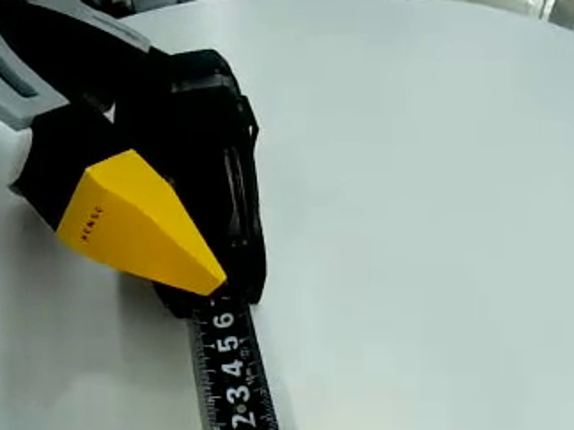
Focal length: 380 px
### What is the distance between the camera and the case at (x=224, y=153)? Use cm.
12.1cm

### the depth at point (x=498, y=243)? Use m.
0.183m

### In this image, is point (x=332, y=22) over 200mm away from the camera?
yes

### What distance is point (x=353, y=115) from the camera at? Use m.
0.245m

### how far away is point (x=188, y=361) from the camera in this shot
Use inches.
5.5in

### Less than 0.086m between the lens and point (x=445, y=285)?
no

